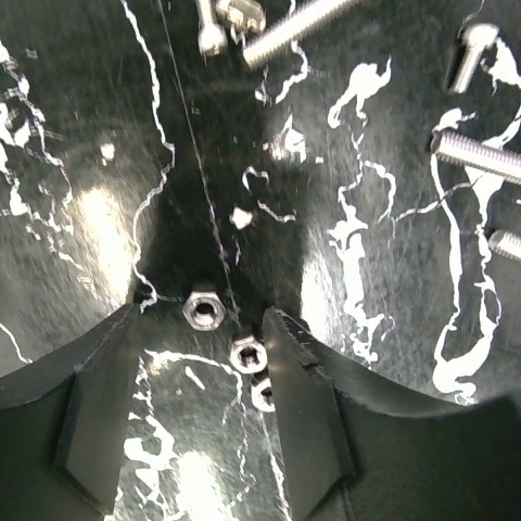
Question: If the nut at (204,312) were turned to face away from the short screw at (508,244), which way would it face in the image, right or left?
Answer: Left.

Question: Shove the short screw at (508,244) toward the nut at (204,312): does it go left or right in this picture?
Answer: Left.

